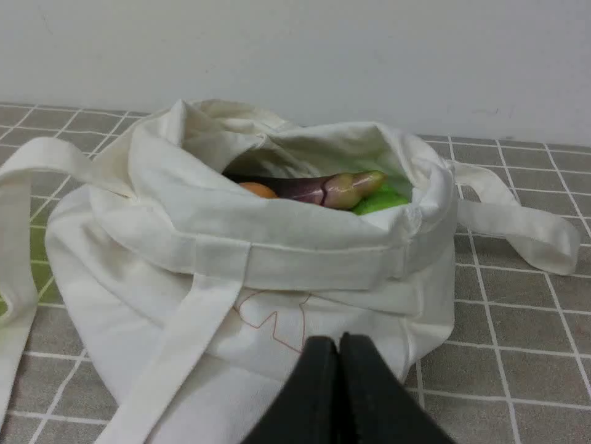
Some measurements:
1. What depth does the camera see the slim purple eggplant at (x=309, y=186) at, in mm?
357 mm
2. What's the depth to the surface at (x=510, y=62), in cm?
51.3 cm
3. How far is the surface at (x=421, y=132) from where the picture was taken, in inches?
22.4 in
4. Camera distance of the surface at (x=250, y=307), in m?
0.260 m
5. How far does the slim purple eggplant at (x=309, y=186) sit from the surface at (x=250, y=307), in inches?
4.7 in
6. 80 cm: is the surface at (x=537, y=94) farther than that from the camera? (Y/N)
N
